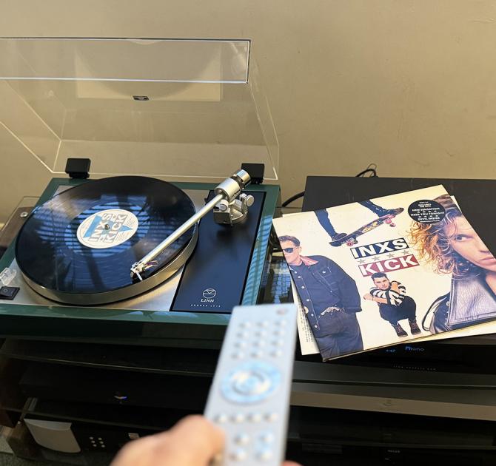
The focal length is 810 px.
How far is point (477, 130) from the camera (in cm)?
166.7
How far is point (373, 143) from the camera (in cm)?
172.4
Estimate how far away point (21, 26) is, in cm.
161.5
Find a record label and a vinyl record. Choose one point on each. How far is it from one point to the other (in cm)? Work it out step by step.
Record label: pixel (107, 228), depth ≈ 132.4 cm
Vinyl record: pixel (104, 240), depth ≈ 130.7 cm
Difference in the image plane ≈ 1.8 cm
Depth difference = 132.4 − 130.7 = 1.7 cm
Distance = √(difference in the image plane² + depth difference²) = √(1.8² + 1.7²) = 2.5 cm
